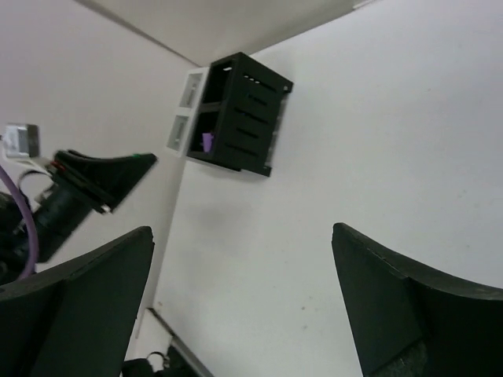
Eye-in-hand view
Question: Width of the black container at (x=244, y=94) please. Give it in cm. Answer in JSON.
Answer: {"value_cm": 14.8}

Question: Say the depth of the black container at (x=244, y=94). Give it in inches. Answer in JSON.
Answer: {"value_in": 20.9}

